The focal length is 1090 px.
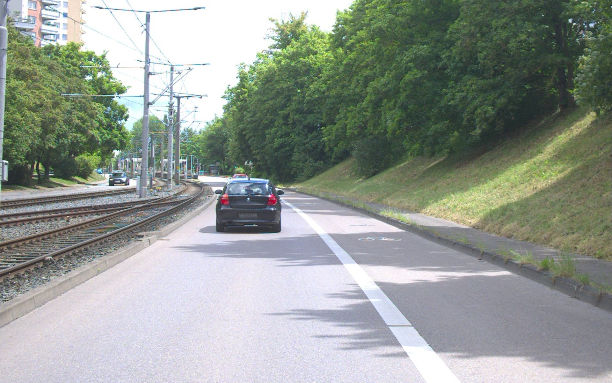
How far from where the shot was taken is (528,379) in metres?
8.25

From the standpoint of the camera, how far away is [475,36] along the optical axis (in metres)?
43.5

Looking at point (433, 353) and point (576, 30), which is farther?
point (576, 30)

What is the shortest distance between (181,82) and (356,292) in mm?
49520

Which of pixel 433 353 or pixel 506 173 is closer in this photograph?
pixel 433 353

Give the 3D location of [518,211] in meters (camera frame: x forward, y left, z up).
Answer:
(27.50, -5.41, -0.59)

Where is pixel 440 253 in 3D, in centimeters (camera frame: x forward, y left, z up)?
(2152, -270, -128)

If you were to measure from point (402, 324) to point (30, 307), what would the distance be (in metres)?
3.94

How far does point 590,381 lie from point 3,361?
4654mm

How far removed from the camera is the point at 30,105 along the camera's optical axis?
2852 inches

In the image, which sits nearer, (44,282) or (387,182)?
(44,282)

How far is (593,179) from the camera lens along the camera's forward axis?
89.1ft

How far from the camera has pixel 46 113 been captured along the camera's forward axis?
256ft

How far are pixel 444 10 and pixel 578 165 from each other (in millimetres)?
22897

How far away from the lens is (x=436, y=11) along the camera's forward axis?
56355mm

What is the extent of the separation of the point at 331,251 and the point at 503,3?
24.6m

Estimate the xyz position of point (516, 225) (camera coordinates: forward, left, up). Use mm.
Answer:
(25521, -4977, -882)

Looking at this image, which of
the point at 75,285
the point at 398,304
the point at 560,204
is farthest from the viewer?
the point at 560,204

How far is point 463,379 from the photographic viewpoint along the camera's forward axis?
27.0 ft

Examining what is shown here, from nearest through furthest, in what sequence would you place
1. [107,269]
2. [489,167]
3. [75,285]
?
1. [75,285]
2. [107,269]
3. [489,167]

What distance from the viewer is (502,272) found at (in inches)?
675

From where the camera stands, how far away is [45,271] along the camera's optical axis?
56.1 ft

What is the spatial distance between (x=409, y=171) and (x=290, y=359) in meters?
55.3
